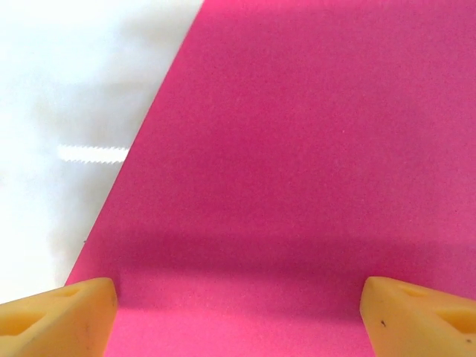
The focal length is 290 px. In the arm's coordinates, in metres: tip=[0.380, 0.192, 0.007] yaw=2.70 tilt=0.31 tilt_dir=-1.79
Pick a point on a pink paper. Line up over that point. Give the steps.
Pink paper: at (300, 165)
Where the gripper would land: (240, 292)
Gap right in the picture ~ 0.018 m
Gap up in the picture ~ 0.041 m
Picture right, in the arm's axes = (cos(yaw), sin(yaw)) = (cos(2.70), sin(2.70)) = (-0.904, 0.427)
Picture up, in the arm's axes = (-sin(yaw), cos(yaw)) = (-0.427, -0.904)
Move = gap right * picture right + gap up * picture up = 0.018 * (-0.904, 0.427) + 0.041 * (-0.427, -0.904) = (-0.034, -0.029) m
New position = tip + move = (0.380, 0.192) + (-0.034, -0.029) = (0.346, 0.163) m
Length of the move = sqrt((-0.034)**2 + (-0.029)**2) = 0.045 m
Lined up before the move (within 0.02 m)? 0.045 >= 0.02, so no
